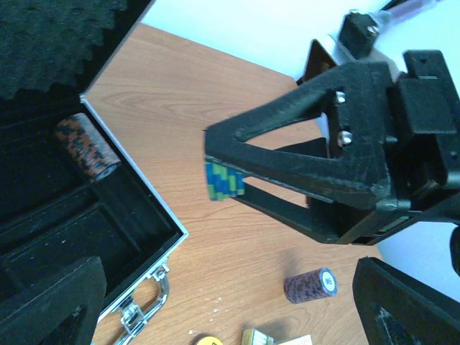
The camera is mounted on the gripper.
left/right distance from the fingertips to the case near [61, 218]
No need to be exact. Something like 17 cm left.
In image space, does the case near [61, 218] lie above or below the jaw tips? The case near [61, 218] appears above the jaw tips in the picture.
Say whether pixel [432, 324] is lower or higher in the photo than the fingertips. Pixel [432, 324] is lower in the photo.
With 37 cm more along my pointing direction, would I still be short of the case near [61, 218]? no
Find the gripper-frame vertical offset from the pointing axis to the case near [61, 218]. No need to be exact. Move the gripper 9 cm down.
